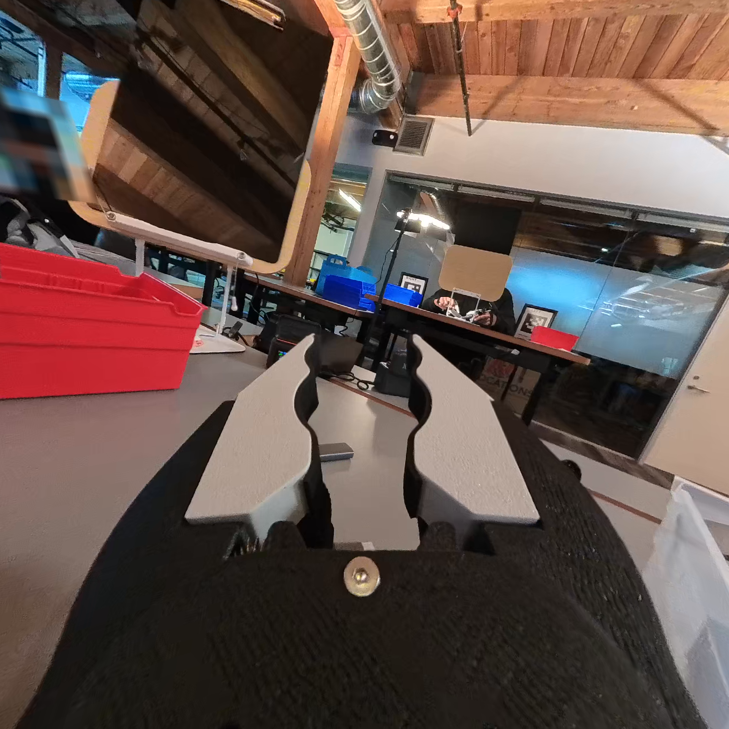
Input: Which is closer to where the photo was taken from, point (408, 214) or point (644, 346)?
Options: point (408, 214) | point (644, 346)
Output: point (408, 214)
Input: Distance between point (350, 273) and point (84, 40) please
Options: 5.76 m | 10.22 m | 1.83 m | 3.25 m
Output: 5.76 m
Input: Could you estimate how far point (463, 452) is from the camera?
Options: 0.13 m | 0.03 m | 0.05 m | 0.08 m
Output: 0.08 m
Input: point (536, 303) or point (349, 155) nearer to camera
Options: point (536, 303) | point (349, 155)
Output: point (536, 303)
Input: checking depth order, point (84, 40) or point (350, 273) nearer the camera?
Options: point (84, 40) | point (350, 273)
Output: point (350, 273)
